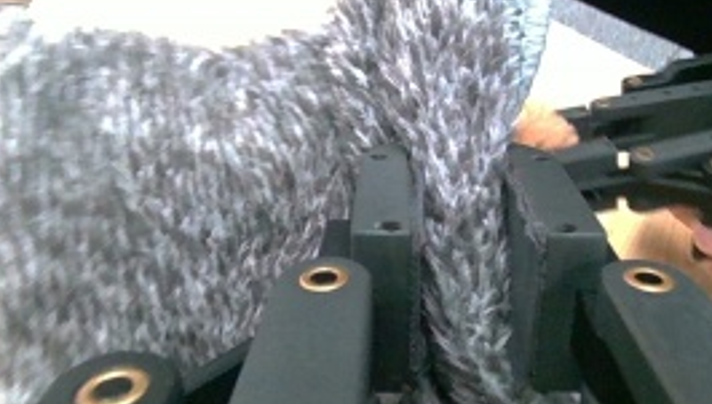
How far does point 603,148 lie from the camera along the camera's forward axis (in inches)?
7.06

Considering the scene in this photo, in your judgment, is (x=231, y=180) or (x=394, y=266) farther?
(x=231, y=180)

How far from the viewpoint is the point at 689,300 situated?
0.067 m

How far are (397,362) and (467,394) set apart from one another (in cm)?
1.6

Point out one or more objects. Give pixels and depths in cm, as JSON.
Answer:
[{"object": "grey knitted garment", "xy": [252, 212], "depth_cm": 12.1}]

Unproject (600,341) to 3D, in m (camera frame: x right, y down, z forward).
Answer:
(0.031, 0.018, 0.071)

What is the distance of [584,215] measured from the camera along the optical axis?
3.32 inches

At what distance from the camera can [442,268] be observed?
3.79 inches

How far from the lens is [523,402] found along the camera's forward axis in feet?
0.297

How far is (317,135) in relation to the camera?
4.90 inches

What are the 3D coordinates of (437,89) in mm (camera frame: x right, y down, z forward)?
(16, -21, 108)

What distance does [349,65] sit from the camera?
4.82 inches

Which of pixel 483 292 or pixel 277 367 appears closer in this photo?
pixel 277 367

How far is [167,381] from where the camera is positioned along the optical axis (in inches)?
2.54

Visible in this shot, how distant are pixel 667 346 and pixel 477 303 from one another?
0.037 meters

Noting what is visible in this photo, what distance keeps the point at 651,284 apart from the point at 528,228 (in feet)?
0.063

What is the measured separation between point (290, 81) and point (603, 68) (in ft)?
0.993
